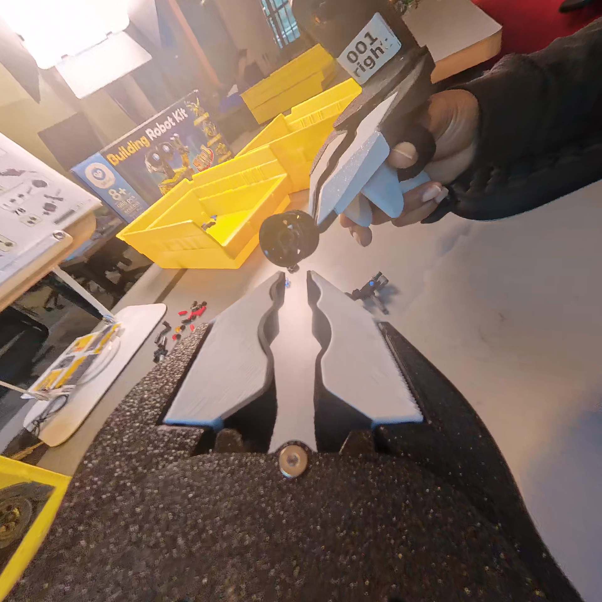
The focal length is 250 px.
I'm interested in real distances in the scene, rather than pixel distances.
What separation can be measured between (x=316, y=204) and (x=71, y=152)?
628 millimetres

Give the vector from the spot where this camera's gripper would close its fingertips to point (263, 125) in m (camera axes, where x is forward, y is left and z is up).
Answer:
(0.754, 0.134, 0.616)

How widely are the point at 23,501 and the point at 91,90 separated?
2.256ft

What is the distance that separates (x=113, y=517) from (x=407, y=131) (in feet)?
0.71

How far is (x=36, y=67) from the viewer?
0.47 meters

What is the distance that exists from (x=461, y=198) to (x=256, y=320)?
28.1 cm

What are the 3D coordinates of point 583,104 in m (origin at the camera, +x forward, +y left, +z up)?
(0.215, -0.240, 0.167)

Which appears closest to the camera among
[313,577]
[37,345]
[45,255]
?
[313,577]

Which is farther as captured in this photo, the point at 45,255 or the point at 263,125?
the point at 263,125

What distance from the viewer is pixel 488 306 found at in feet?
0.64

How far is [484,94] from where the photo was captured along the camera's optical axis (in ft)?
0.68

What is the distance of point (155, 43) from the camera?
1.735 feet

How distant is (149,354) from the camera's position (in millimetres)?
359

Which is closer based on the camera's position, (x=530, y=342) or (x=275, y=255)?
(x=275, y=255)

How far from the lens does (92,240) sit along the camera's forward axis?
58.23 inches

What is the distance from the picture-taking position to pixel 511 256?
0.21 m

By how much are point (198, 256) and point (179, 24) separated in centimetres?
53.2

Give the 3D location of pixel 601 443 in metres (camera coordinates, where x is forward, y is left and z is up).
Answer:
(0.125, -0.149, -0.071)

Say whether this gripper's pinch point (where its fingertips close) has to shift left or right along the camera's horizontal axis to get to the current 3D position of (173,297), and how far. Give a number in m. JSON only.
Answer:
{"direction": "left", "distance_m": 0.226}

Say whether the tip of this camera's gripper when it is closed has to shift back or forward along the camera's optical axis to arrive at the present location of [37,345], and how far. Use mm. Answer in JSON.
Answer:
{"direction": "forward", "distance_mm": 1442}

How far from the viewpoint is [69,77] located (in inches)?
19.61

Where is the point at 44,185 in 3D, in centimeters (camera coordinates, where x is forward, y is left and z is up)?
(34.5, 35.1, 15.8)

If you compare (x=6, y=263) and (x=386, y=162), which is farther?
(x=6, y=263)

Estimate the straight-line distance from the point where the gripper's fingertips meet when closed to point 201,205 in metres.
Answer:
0.58

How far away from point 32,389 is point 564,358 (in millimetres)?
704

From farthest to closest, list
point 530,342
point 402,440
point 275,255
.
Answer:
point 530,342
point 275,255
point 402,440

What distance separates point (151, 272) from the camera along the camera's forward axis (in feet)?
1.92
